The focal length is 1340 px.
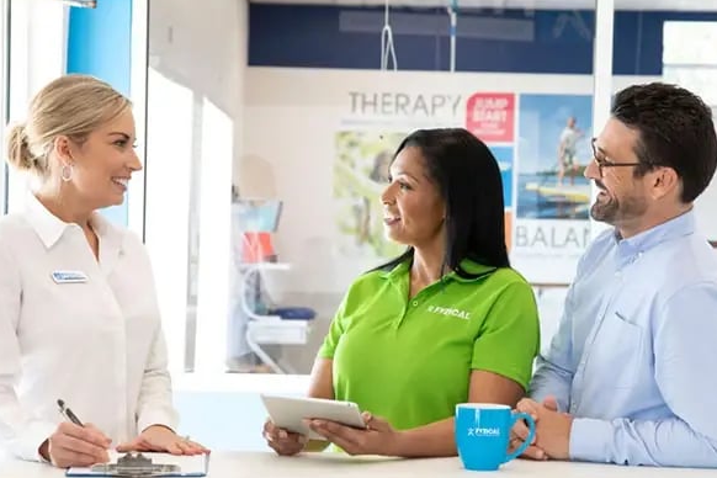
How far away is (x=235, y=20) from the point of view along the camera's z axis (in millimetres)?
5003

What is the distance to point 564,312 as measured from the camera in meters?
2.53

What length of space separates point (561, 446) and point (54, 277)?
0.99m

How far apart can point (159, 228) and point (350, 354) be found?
2.53 metres

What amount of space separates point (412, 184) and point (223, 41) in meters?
2.55

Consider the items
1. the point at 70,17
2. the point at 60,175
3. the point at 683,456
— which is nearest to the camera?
the point at 683,456

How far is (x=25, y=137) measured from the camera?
266cm

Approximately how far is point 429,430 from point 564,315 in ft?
1.28

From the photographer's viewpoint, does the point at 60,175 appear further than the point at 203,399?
No

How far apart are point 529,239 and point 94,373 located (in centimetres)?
271

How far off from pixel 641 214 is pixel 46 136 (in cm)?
115

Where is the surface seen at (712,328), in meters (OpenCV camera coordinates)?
(0.58, 0.15, 2.16)

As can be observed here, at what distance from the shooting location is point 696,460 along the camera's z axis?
7.11 ft

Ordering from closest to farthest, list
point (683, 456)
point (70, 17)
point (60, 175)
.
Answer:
1. point (683, 456)
2. point (60, 175)
3. point (70, 17)

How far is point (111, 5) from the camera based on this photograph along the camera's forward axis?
476cm

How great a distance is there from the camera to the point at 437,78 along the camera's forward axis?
498 centimetres

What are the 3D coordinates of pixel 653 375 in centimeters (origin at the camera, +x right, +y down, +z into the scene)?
(49, 23, 223)

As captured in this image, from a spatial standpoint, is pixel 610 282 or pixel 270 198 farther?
pixel 270 198

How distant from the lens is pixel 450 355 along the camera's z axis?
248 centimetres

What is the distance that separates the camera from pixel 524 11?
499cm

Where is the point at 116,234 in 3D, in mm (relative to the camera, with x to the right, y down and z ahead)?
(-487, -9, 2714)

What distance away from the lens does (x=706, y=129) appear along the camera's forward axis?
234 cm

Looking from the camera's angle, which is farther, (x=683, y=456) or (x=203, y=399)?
(x=203, y=399)
